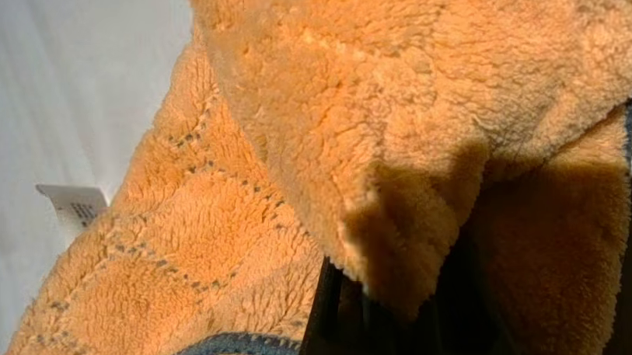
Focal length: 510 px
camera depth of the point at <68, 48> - 18.9 cm
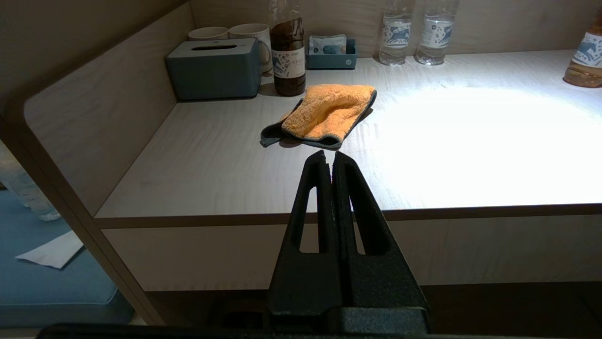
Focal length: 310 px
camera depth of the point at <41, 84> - 31.9 cm
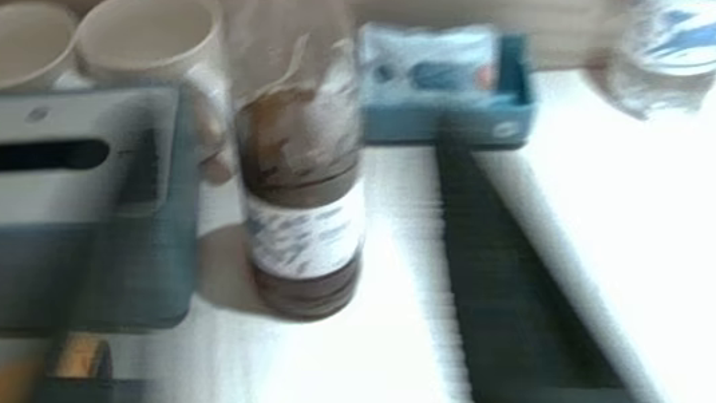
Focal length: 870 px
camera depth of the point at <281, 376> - 46.8 cm
